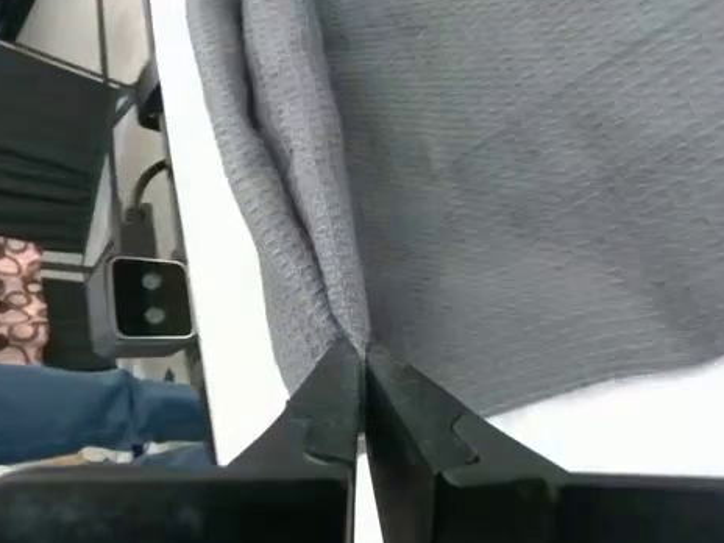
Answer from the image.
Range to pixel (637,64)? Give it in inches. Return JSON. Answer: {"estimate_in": 5.5}
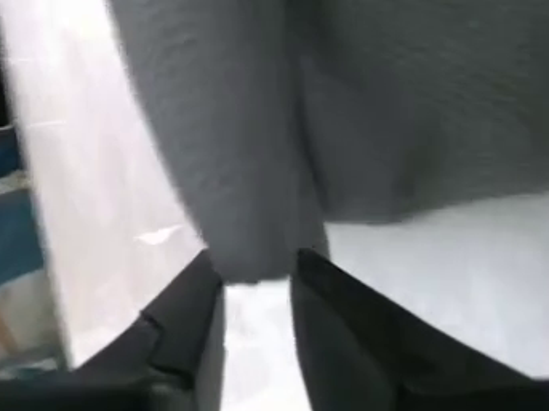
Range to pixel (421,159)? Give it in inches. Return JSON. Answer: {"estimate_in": 4.9}
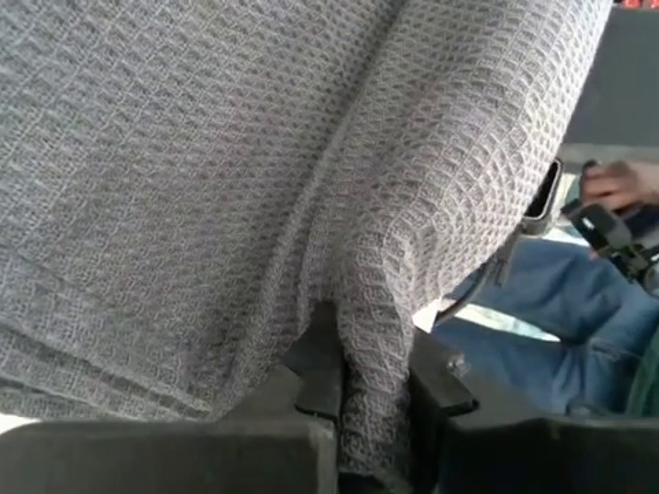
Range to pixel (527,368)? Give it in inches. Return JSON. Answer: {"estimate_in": 30.4}
